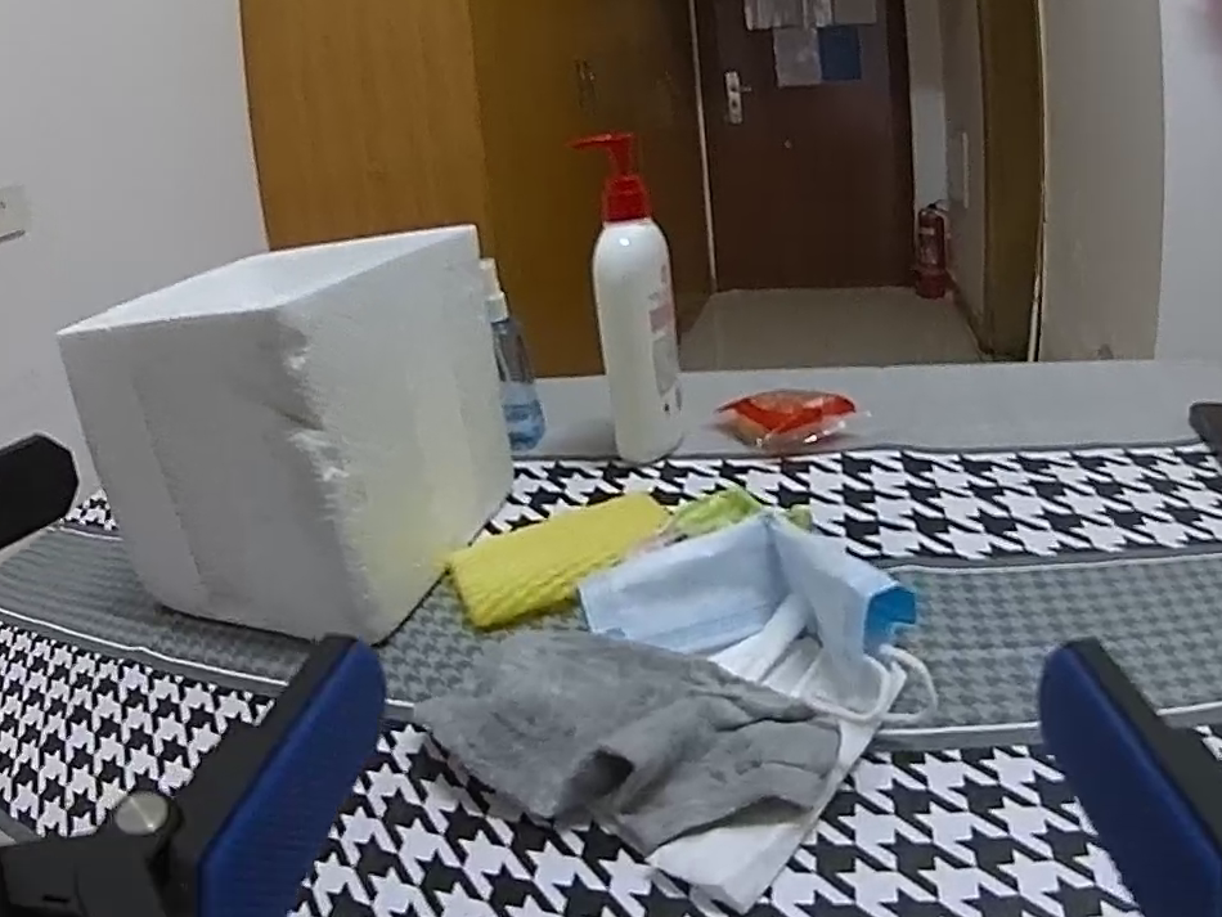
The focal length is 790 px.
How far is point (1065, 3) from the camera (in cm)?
156.6
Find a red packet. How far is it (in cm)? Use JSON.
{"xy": [787, 417], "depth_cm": 48.0}
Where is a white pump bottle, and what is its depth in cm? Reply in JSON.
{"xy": [639, 346], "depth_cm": 46.1}
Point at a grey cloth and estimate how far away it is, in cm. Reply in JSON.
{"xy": [633, 732], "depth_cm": 23.0}
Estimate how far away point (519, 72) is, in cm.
159.2
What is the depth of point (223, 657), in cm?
31.7
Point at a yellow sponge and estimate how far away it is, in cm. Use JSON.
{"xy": [556, 558], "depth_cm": 36.1}
